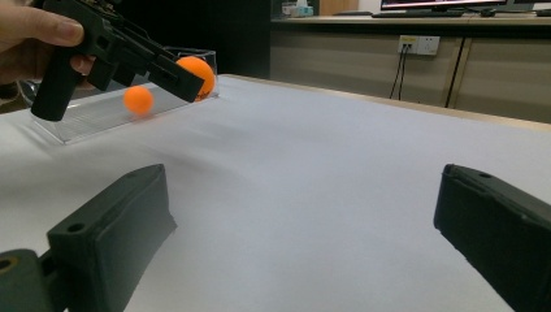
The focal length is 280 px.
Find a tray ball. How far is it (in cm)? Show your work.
Location: (138, 99)
Endpoints: (138, 86), (138, 116)
Size in the image = 116 - 86 = 30 px
True size ≈ 4.1 cm
Depth = focal length · true size / size in the image = 280 · 4.1 / 30 = 38.3 cm
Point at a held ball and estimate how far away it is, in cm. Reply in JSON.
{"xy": [196, 73], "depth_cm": 24.4}
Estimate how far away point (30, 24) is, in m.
0.196
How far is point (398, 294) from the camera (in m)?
0.156
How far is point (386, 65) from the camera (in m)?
1.458
